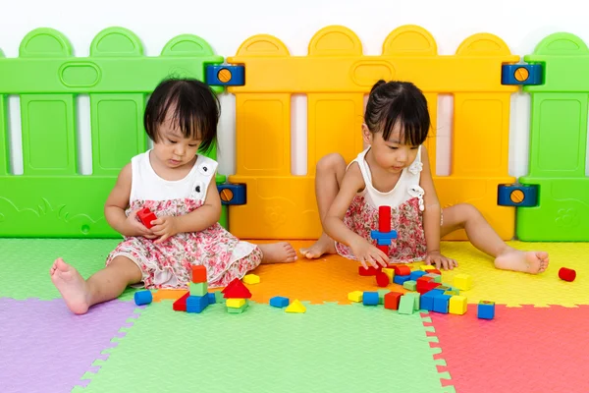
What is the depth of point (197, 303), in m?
1.31
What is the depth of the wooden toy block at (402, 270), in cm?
152.3
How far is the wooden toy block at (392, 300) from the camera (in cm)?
132.7
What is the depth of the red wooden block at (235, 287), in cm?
133.0
